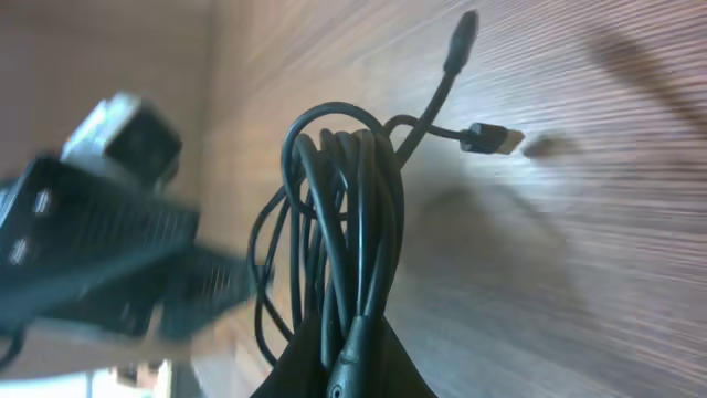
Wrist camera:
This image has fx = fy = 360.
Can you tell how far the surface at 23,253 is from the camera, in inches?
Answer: 5.1 inches
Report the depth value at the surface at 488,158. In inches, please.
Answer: 7.5 inches
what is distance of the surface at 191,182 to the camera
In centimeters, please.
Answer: 78.9 centimeters
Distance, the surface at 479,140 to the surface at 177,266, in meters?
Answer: 0.186 meters
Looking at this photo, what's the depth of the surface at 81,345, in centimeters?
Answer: 68.7 centimeters
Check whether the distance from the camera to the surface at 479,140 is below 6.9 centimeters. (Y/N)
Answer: N
